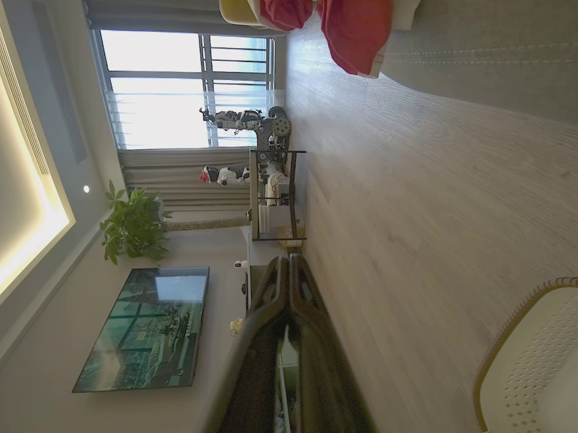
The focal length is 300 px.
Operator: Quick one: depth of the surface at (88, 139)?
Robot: Roughly 372 centimetres
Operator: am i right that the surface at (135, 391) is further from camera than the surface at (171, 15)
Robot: No
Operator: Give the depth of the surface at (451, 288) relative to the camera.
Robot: Roughly 75 centimetres
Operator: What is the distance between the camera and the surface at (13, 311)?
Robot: Roughly 251 centimetres
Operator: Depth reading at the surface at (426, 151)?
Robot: Roughly 83 centimetres
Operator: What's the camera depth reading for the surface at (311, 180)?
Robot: Roughly 233 centimetres
